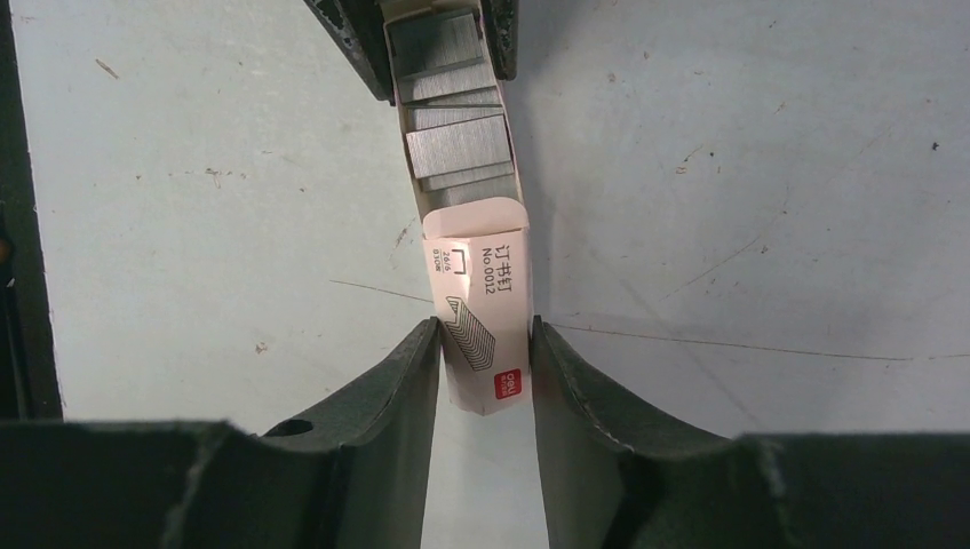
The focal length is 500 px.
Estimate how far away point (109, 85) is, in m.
0.14
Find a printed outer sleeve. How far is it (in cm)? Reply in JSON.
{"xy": [482, 286], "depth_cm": 13.3}
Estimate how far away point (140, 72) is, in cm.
13.9
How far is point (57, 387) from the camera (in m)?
0.17
